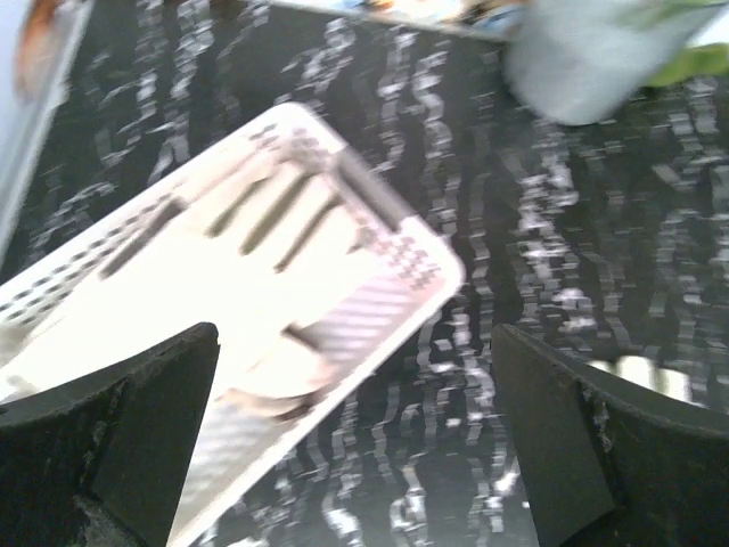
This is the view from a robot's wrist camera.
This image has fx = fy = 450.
camera to the spot at (89, 335) distance pls
Reply in plain English.

It's about 0.309 m away.

Which has the lower depth value, the spot at (271, 523) or the spot at (146, 98)? Reply in plain English.

Closer: the spot at (271, 523)

How far is the spot at (295, 284) located from the spot at (271, 523)? Reply in plain English.

About 0.189 m, straight-line.

Checking: how far is the spot at (429, 99) from my camera right now? Reply in plain English.

Close to 0.494 m.

How far is the spot at (713, 360) from where the picture was taken? Reply in plain English.

It's 0.435 m away.

which one is more distant the spot at (678, 264) or the spot at (295, 284)
Reply in plain English.

The spot at (678, 264), it's more distant.

how far apart the spot at (89, 335) and the spot at (146, 98)
Reply in plain English.

Approximately 0.267 m.

